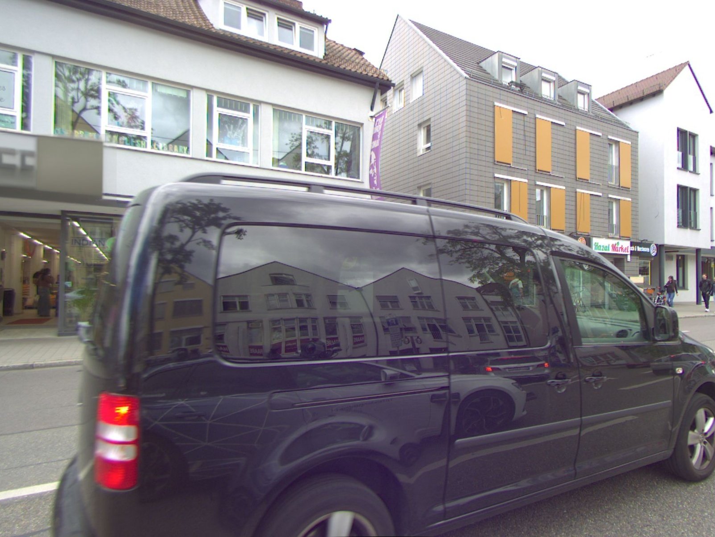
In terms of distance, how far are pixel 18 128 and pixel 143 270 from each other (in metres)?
12.3

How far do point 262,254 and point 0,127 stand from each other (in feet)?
40.2

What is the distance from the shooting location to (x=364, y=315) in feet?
9.55

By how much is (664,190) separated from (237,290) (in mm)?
28333

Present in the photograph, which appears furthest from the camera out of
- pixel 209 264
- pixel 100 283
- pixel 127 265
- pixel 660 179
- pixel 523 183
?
pixel 660 179

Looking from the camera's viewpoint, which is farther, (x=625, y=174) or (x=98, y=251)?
(x=625, y=174)

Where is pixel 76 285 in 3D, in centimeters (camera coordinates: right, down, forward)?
(-100, 6, 164)

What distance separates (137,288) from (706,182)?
132 feet

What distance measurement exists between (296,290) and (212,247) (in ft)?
1.19

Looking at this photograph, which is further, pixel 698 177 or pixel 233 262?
pixel 698 177

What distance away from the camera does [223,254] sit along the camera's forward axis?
1.70m

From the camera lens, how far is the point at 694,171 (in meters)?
25.1

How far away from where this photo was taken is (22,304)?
2.57m

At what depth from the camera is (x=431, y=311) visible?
2.45m

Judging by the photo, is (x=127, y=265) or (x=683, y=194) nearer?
(x=127, y=265)

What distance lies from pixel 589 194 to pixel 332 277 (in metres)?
21.8

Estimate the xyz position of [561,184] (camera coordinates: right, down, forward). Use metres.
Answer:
(9.25, -3.65, 19.31)

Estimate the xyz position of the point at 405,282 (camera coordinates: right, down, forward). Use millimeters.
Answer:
(332, 93, 2970)

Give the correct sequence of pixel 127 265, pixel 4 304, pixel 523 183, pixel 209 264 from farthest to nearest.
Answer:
1. pixel 523 183
2. pixel 4 304
3. pixel 209 264
4. pixel 127 265

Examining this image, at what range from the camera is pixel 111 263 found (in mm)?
1577

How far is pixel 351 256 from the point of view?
1967mm

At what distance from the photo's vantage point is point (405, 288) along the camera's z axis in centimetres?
263

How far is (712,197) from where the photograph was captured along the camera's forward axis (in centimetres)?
3104
